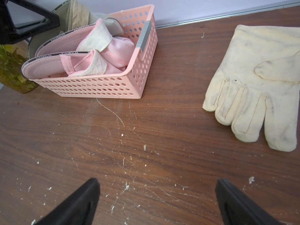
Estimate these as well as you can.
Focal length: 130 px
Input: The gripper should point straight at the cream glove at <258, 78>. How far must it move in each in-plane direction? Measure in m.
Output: right: 0.191 / up: 0.039
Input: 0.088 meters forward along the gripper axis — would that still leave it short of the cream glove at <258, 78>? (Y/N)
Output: Y
